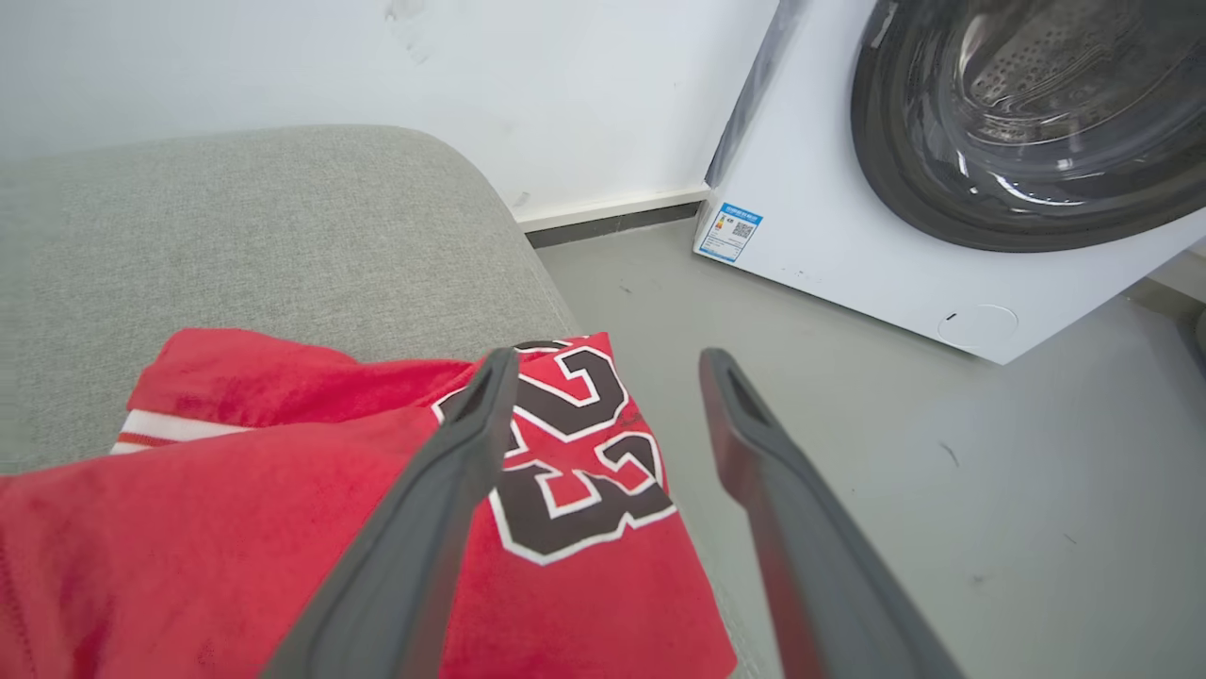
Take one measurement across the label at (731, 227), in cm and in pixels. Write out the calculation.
Physical size ≈ 10.0 cm
Edges: (715, 255), (743, 210)
Size in pixels = √((743 - 715)² + (255 - 210)²) = 53 px
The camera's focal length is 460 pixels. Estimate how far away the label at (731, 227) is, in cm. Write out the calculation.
Depth = focal length × physical size / size in pixels = 460 × 10.0 / 53 = 86.8 cm
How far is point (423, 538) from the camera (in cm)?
6.4
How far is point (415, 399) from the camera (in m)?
0.198
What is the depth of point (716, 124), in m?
0.781
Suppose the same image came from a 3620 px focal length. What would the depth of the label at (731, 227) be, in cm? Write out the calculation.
Depth = focal length × physical size / size in pixels = 3620 × 10.0 / 53 = 683.0 cm
